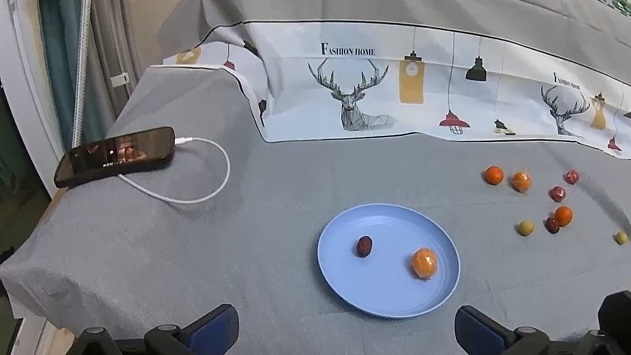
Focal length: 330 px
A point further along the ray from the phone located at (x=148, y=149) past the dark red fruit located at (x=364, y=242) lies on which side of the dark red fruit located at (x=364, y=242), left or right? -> Right
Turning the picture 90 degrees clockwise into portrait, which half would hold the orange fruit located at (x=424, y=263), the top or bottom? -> Bottom
